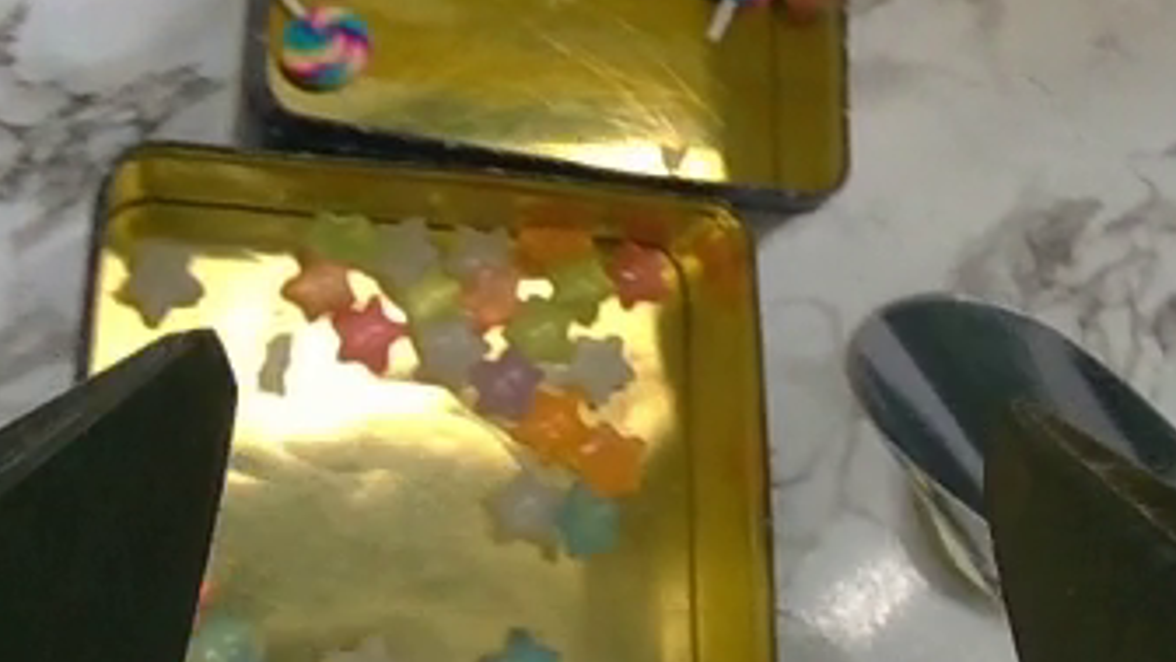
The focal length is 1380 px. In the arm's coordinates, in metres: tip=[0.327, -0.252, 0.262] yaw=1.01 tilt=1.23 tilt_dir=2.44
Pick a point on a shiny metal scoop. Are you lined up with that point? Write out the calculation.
Shiny metal scoop: at (939, 366)
Spot straight below the gripper: (300, 611)
Error right in the image ~ 0.099 m
Error up in the image ~ 0.038 m
Image right, in the arm's axes = (cos(yaw), sin(yaw)) = (cos(1.01), sin(1.01)) = (0.532, 0.847)
Image up, in the arm's axes = (-sin(yaw), cos(yaw)) = (-0.847, 0.532)
Move = error right * image right + error up * image up = 0.099 * (0.532, 0.847) + 0.038 * (-0.847, 0.532) = (0.020, 0.104) m
Goal = tip + move = (0.327, -0.252) + (0.020, 0.104) = (0.347, -0.148) m
Distance to move = sqrt(0.020**2 + 0.104**2) = 0.106 m
Lined up (within 0.02 m)? 0.106 >= 0.02, so no
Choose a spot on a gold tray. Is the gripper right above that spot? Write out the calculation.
Gold tray: at (355, 527)
Spot straight below the gripper: (300, 611)
Error right in the image ~ 0.013 m
Error up in the image ~ 0.022 m
Image right, in the arm's axes = (cos(yaw), sin(yaw)) = (cos(1.01), sin(1.01)) = (0.532, 0.847)
Image up, in the arm's axes = (-sin(yaw), cos(yaw)) = (-0.847, 0.532)
Move = error right * image right + error up * image up = 0.013 * (0.532, 0.847) + 0.022 * (-0.847, 0.532) = (-0.012, 0.023) m
Goal = tip + move = (0.327, -0.252) + (-0.012, 0.023) = (0.315, -0.229) m
Distance to move = sqrt((-0.012)**2 + 0.023**2) = 0.026 m
Lined up (within 0.02 m)? 0.026 >= 0.02, so no
